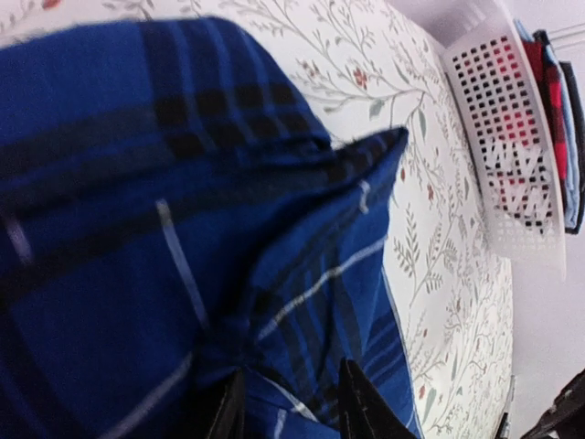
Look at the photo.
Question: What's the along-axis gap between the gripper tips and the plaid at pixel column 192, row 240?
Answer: 1.2 cm

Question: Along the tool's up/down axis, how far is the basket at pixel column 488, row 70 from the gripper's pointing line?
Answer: 11.5 cm up

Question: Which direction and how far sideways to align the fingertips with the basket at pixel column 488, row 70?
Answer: 21.9 cm to the right

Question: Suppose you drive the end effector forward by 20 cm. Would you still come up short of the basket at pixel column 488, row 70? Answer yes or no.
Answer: yes

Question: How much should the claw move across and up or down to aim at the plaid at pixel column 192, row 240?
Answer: 2.8 cm to the left; 4.4 cm up

